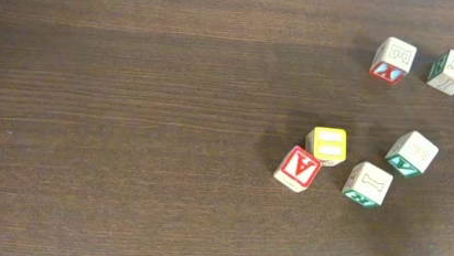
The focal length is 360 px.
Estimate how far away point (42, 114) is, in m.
0.353
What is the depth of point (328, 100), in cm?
37.9
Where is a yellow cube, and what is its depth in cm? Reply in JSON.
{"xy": [326, 145], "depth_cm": 33.5}
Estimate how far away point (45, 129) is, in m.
0.349
